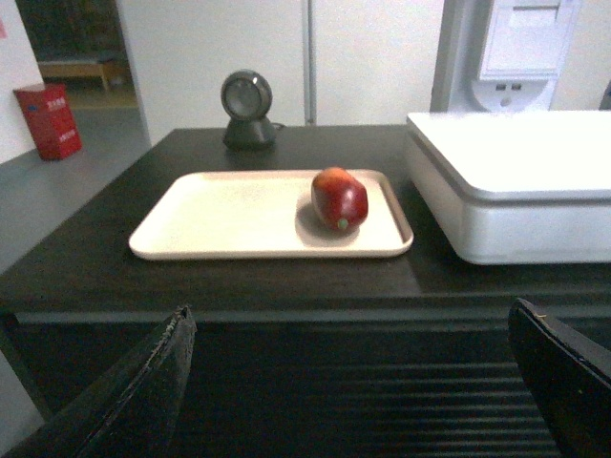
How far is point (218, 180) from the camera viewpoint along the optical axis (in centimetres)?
57.4

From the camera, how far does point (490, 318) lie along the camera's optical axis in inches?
13.61

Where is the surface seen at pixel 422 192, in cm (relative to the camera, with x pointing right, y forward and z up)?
(13.3, 47.3, 5.5)

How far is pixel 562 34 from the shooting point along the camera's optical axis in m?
0.54

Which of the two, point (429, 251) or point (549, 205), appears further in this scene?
point (429, 251)

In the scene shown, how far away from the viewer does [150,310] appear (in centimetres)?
34.7

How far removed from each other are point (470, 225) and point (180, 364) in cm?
30.1

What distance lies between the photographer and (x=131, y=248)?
41.8cm

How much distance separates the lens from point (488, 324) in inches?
13.73

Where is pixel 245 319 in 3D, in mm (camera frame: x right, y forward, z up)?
(-62, 348, -75)

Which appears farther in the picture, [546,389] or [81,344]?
[81,344]

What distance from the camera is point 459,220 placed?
13.80 inches

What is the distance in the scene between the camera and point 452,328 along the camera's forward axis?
13.84 inches

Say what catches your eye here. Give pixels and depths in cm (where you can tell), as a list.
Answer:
- dark red mango (339, 198): 40.2 cm
- beige tray (221, 215): 47.8 cm
- round black scanner (249, 107): 69.5 cm
- white scale (516, 172)

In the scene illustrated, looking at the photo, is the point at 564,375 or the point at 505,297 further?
the point at 505,297

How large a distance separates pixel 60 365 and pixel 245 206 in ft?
0.86

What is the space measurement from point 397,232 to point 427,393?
0.17 meters

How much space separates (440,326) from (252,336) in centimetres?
17.3
